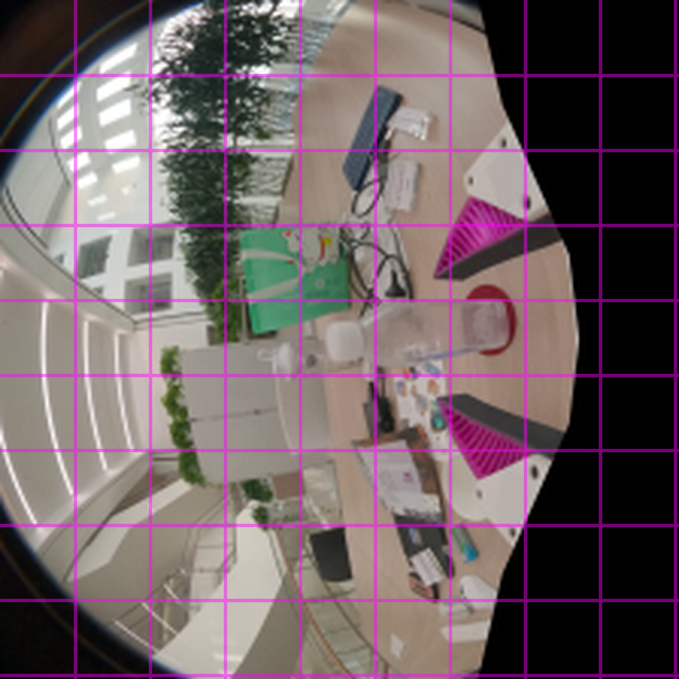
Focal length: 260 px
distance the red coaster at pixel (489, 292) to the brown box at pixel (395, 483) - 43.1 centimetres
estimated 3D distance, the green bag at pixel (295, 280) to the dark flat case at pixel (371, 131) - 39.7 centimetres
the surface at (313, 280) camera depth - 63.5 centimetres
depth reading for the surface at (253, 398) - 272.7 centimetres
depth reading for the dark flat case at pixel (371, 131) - 43.7 centimetres
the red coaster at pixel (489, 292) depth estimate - 29.2 centimetres
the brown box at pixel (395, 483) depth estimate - 50.0 centimetres
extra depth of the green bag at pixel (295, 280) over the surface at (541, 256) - 41.0 centimetres
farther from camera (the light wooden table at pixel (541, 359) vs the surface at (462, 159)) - the surface at (462, 159)
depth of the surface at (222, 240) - 313.9 centimetres
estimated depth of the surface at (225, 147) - 199.5 centimetres
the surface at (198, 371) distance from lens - 256.4 centimetres
